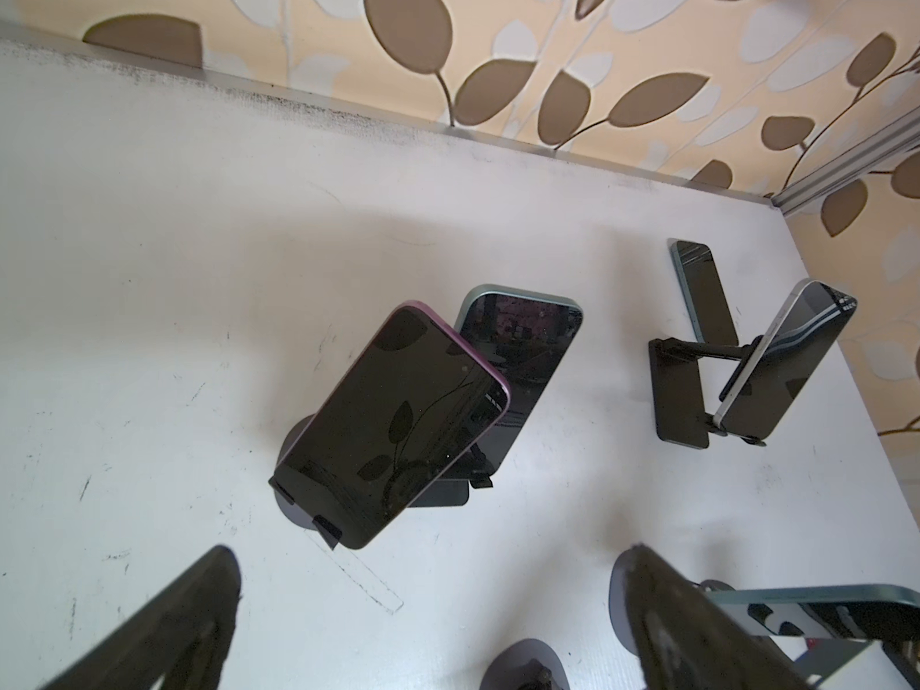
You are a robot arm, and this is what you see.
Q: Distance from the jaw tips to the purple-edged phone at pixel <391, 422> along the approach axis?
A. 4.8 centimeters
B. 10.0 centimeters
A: B
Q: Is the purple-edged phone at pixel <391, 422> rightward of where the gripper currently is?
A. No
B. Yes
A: A
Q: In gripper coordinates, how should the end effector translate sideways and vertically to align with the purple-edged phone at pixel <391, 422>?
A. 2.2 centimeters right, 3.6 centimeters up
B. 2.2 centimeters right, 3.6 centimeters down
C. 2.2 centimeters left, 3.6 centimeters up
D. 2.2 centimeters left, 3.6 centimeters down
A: D
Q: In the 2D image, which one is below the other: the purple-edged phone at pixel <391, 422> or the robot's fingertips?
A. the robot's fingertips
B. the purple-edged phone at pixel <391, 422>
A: A
